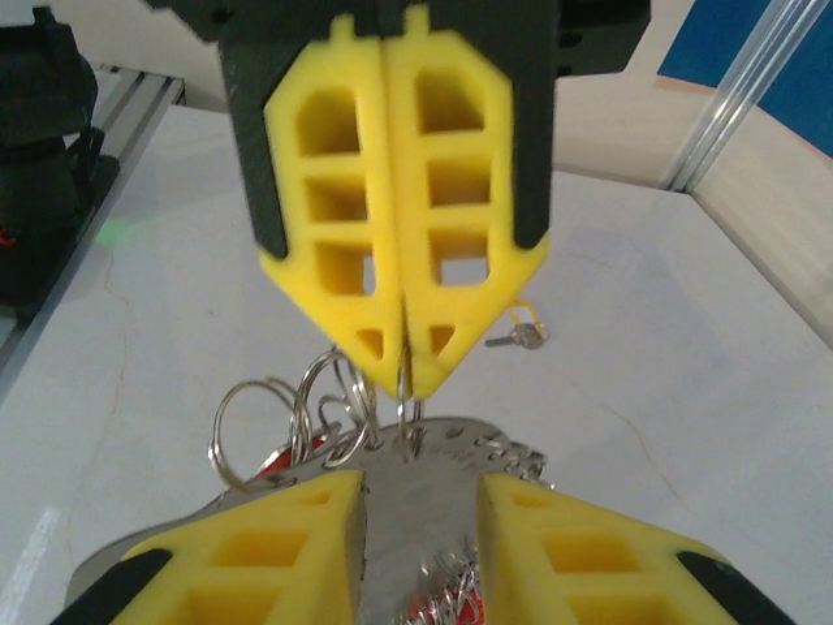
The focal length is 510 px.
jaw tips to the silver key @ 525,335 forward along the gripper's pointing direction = 12.0 inches
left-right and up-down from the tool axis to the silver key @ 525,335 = Right by 3.5 inches; down by 5.4 inches
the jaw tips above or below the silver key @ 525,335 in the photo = Below
